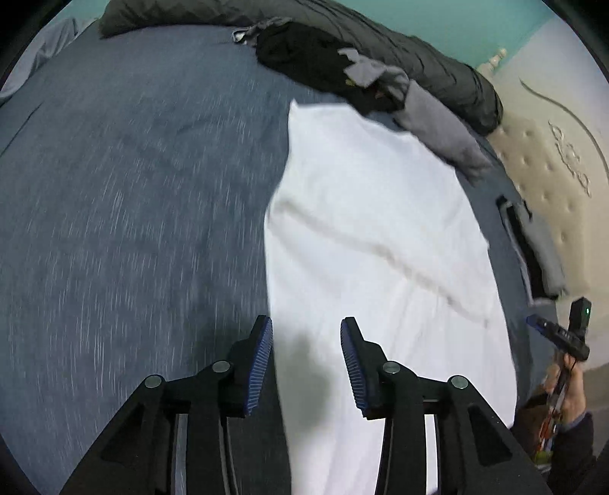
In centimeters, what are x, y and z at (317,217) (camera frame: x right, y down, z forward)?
(1.3, -4.6, 26.4)

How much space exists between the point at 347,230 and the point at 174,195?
199 millimetres

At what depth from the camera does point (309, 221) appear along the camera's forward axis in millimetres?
257

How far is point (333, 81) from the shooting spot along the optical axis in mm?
417

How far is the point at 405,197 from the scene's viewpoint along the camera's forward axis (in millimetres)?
347

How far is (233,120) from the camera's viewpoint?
0.28 metres

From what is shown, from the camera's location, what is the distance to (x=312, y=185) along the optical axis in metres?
0.28

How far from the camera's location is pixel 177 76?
279 mm

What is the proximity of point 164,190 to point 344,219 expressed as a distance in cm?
21.1

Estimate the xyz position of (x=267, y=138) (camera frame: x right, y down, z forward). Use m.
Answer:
(-0.054, -0.163, 0.293)

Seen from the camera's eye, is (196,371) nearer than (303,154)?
Yes

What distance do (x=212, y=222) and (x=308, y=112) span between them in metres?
0.27

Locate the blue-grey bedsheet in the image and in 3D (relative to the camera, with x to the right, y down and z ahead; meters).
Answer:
(133, 190), at (-0.182, -0.070, 0.193)

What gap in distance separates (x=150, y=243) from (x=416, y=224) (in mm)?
346

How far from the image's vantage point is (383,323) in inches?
9.85

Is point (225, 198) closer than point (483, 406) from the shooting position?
No

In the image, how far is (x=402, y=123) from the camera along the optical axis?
47.7 cm

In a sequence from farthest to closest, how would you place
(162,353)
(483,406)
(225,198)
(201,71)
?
(201,71) → (225,198) → (162,353) → (483,406)
